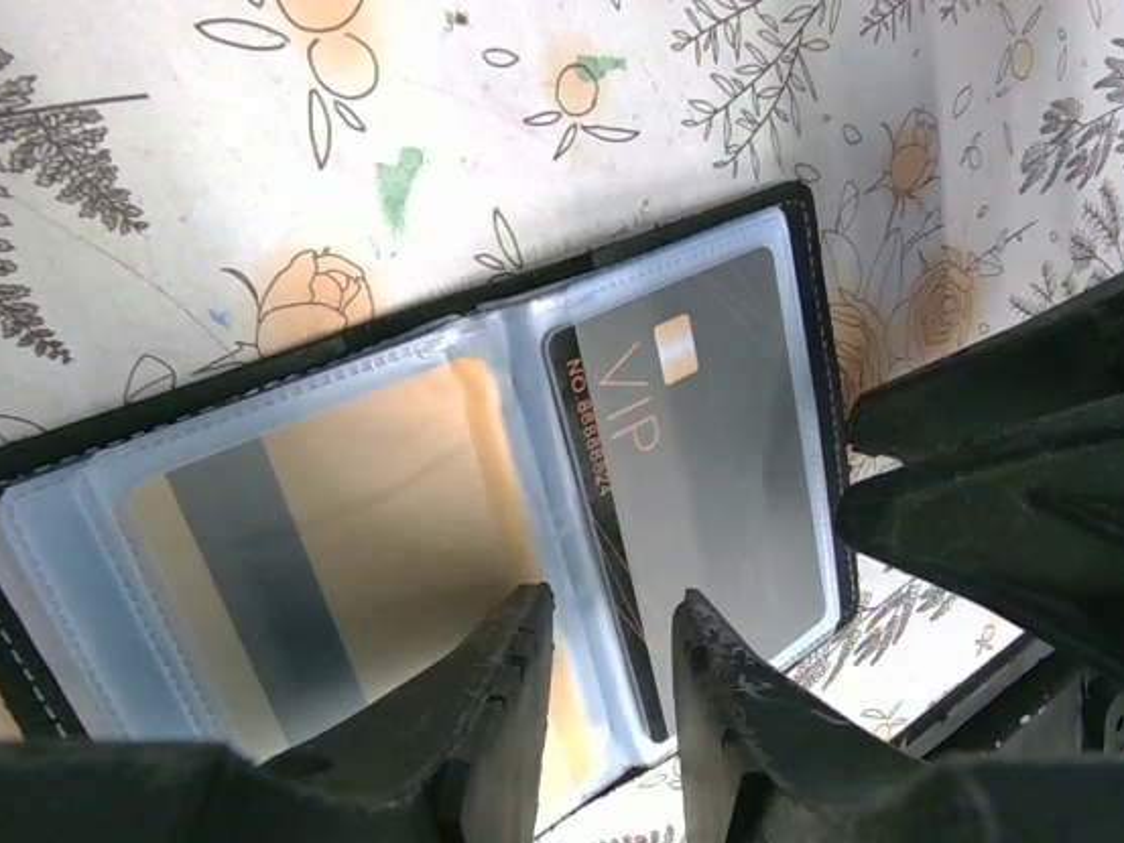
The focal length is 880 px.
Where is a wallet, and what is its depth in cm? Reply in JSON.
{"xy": [218, 557], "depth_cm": 12.2}
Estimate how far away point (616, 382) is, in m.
0.15
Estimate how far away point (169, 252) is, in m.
0.12
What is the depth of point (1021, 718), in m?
0.29
